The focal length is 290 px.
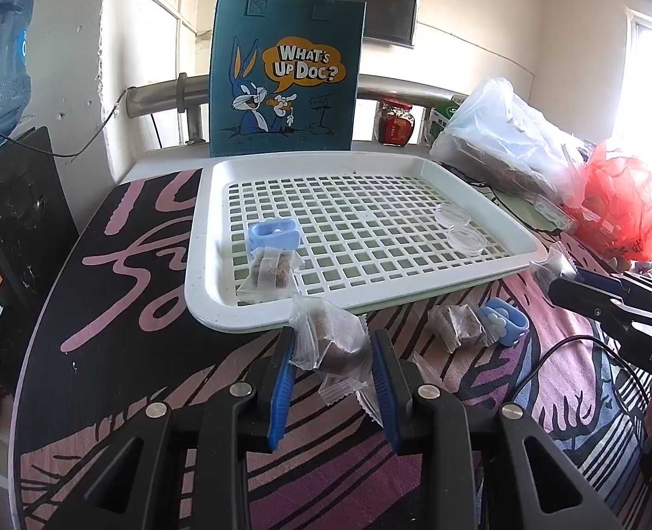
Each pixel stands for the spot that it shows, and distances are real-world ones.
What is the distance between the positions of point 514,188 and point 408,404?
1.587 ft

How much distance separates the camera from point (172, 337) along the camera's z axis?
164mm

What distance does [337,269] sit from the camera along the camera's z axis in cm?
21.3

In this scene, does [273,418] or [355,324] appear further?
[355,324]

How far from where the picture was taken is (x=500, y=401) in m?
0.14

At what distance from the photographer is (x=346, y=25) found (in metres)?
0.36

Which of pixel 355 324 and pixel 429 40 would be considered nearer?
pixel 355 324

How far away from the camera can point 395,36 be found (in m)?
1.24

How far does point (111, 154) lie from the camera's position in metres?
0.35

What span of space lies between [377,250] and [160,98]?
1.613 feet

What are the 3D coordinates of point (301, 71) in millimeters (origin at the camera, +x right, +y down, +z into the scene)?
(-44, -326, 403)

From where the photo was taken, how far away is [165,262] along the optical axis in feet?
0.71

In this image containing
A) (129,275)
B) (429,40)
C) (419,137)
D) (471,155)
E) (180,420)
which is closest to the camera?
(180,420)

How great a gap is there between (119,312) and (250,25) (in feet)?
1.46

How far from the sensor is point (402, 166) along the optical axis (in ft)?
1.26

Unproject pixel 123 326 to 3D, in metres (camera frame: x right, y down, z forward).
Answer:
(-0.143, 0.044, 0.162)

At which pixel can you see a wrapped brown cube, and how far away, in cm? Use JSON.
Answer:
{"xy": [271, 271], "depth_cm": 17.6}

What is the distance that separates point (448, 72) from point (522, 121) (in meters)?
1.63
